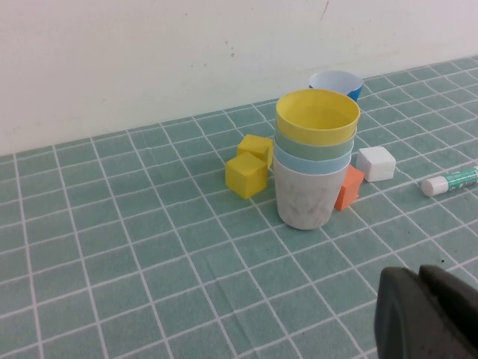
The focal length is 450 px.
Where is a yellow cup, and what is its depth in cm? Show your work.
Position in the image: (314, 116)
Edges: (276, 117), (358, 117)
Size in pixels = 358 − 276 = 82 px
True size ≈ 7.7 cm
Distance from the camera = focal length × true size / size in pixels = 450 × 7.7 / 82 = 42.3 cm
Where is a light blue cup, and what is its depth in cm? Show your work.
Position in the image: (344, 82)
Edges: (312, 75), (360, 89)
Size in pixels = √((360 − 312)² + (89 − 75)²) = 50 px
True size ≈ 5.5 cm
Distance from the camera = focal length × true size / size in pixels = 450 × 5.5 / 50 = 49.5 cm
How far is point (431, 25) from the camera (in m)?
0.782
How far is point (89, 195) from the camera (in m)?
0.534
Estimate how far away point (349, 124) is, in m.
0.396
